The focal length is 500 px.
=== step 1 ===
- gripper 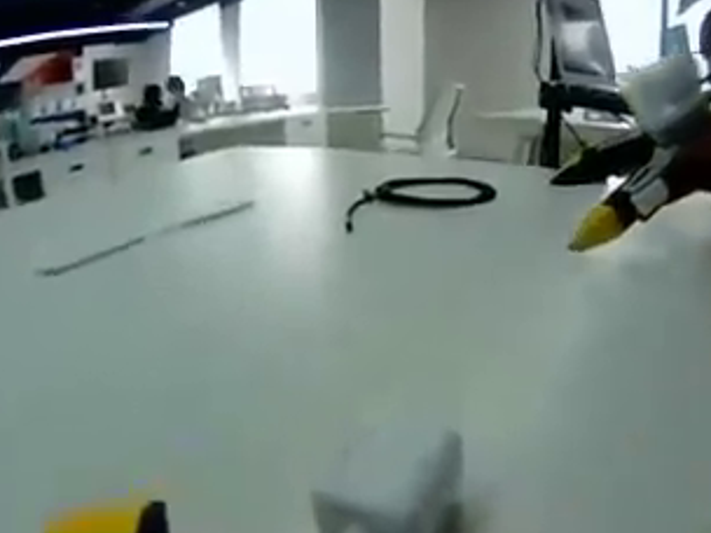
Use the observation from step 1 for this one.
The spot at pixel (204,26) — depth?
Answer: 270.3 inches
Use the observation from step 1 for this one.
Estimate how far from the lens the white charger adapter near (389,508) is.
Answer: 5.0 inches
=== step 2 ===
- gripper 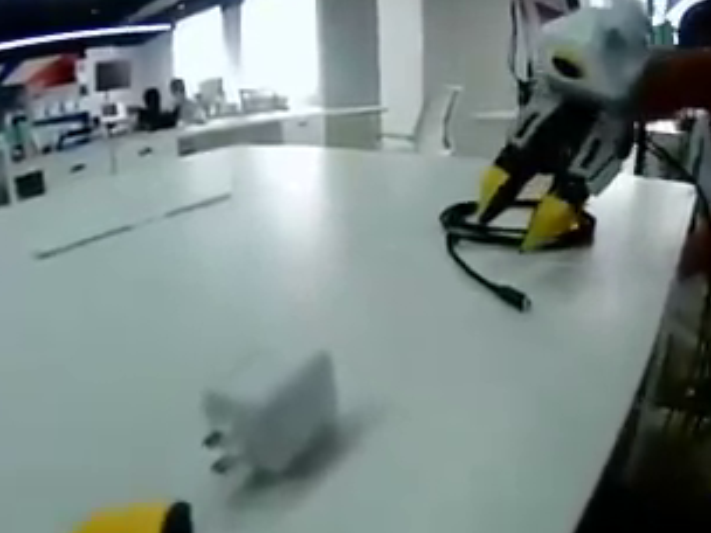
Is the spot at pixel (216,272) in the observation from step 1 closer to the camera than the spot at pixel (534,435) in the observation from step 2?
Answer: No
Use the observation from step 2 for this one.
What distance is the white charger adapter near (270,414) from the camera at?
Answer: 6.9 inches
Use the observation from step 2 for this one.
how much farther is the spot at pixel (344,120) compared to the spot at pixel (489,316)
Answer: 146.1 inches
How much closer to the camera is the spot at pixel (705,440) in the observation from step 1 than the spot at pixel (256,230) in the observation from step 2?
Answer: 14.4 inches
